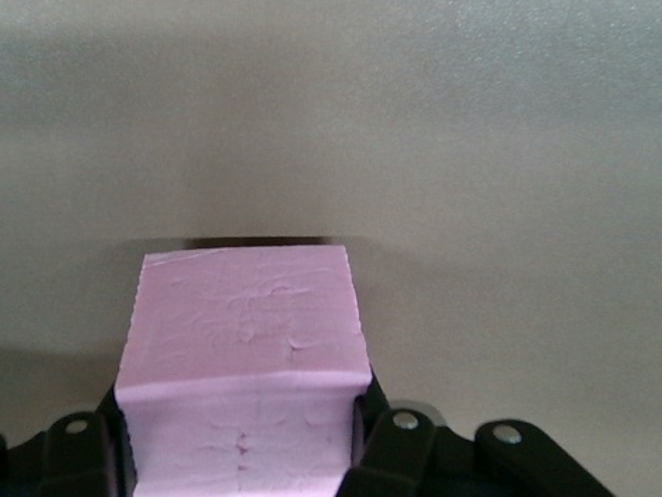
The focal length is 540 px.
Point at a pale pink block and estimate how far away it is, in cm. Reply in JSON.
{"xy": [246, 362], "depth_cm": 13.0}
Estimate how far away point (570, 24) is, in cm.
16.9
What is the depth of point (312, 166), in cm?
18.2
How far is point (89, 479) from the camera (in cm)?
9.3
